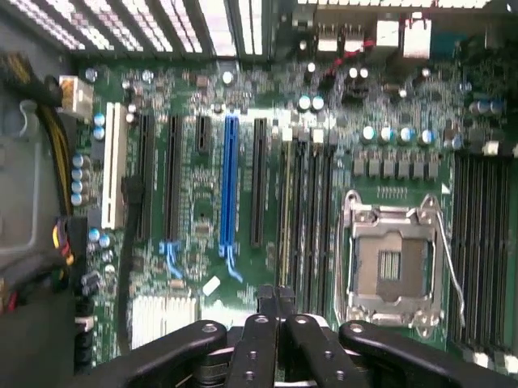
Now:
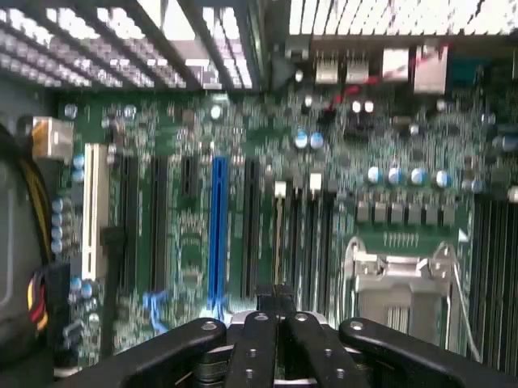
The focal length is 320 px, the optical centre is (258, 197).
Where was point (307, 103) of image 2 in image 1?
[310, 69]
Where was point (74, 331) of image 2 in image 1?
[91, 280]
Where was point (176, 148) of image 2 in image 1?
[190, 110]
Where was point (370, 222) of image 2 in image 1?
[365, 176]
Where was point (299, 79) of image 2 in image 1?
[302, 48]
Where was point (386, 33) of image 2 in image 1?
[380, 4]
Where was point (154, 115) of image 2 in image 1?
[170, 80]
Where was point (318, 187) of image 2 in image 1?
[320, 142]
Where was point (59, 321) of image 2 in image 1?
[77, 270]
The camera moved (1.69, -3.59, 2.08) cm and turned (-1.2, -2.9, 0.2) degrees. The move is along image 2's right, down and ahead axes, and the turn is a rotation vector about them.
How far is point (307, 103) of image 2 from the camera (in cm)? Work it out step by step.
Match in image 1: (310, 69)
Lens distortion: small
With the camera's turn undone = (310, 69) rotated by (1.2, 2.9, -0.2) degrees = (327, 60)
Parallax in y = 60 - 103 = -43 px
Pixels from centre = 60 - 197 = -137 px
Depth = (focal length × move down - pixels from centre × move ahead) / parallax = (320 × (-3.59) - (-137) × 2.08) / (-43) = (-1148.8 - (-284.96)) / (-43) = -863.84 / (-43) = 20.1 cm
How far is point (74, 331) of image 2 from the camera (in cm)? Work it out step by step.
Match in image 1: (91, 280)
Lens distortion: small
With the camera's turn undone = (91, 280) rotated by (1.2, 2.9, -0.2) degrees = (112, 271)
Parallax in y = 271 - 331 = -60 px
Pixels from centre = 271 - 197 = 74 px
Depth = (focal length × move down - pixels from centre × move ahead) / parallax = (320 × (-3.59) - 74 × 2.08) / (-60) = (-1148.8 - 153.92) / (-60) = -1302.72 / (-60) = 21.7 cm
